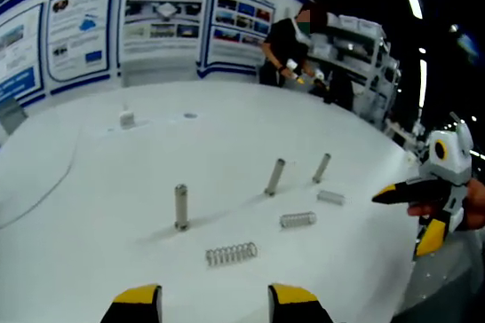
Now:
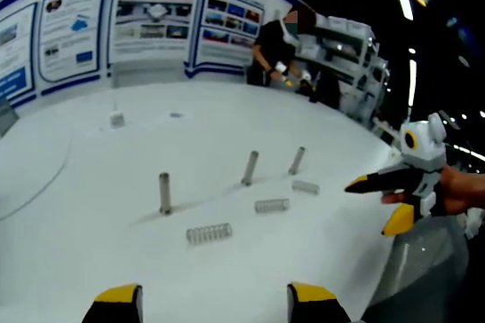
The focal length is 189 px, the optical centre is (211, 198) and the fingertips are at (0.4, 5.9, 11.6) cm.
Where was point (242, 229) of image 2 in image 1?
[267, 248]
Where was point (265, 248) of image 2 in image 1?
[292, 269]
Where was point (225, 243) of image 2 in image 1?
[249, 264]
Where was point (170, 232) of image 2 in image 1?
[187, 251]
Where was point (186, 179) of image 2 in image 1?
[203, 189]
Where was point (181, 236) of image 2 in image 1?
[201, 257]
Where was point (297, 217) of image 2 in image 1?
[323, 233]
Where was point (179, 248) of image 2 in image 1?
[200, 270]
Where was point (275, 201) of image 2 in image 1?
[302, 215]
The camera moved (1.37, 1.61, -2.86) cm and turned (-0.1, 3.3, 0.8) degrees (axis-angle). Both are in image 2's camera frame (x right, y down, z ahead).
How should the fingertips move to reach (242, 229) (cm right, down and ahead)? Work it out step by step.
Match in image 1: (267, 248)
Lens distortion: too large to triangulate
Depth ≈ 23.6 cm
Right of the camera = (x - centre x) * depth / focal length = (242 - 211) * 23.6 / 189 = 3.9 cm
Down from the camera = (y - centre y) * depth / focal length = (229 - 198) * 23.6 / 189 = 3.9 cm
From the fingertips = (right, down, depth) - fingertips = (3.9, 3.9, 23.6) - (0.4, 5.9, 11.6) = (3.5, -2.0, 12.0) cm
Between the fingers? no
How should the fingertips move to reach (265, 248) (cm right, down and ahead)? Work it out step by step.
Match in image 1: (292, 269)
Lens distortion: too large to triangulate
Depth ≈ 21.9 cm
Right of the camera ≈ 6.5 cm
Down from the camera ≈ 6.1 cm
From the fingertips = (right, down, depth) - fingertips = (6.5, 6.1, 21.9) - (0.4, 5.9, 11.6) = (6.1, 0.2, 10.3) cm
Between the fingers? no
